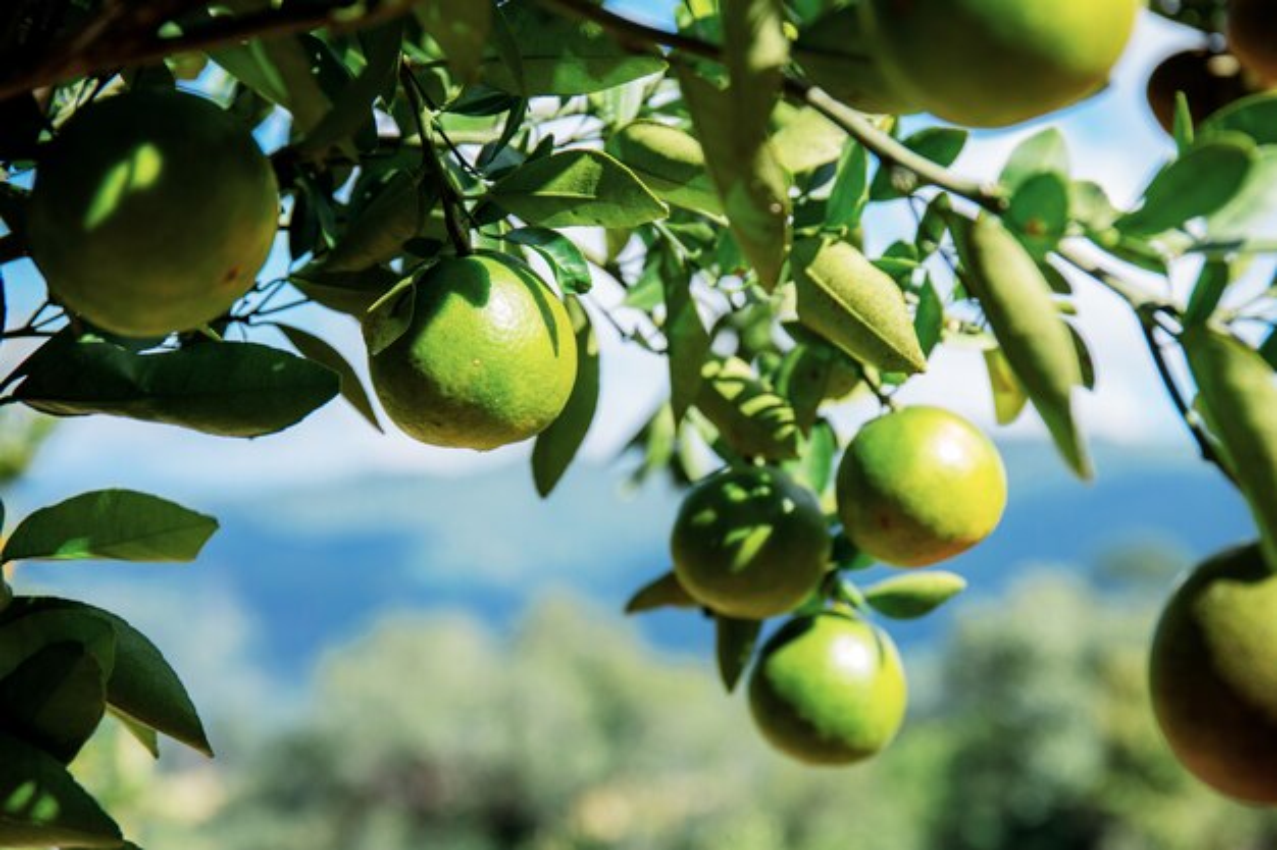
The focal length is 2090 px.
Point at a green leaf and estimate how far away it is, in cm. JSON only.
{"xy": [178, 386], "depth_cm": 64.8}
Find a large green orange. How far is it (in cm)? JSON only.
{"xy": [151, 213], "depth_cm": 55.8}
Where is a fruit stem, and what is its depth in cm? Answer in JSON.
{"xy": [437, 168], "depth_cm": 67.4}
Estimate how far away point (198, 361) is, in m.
0.648
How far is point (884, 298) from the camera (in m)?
0.670
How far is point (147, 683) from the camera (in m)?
0.660
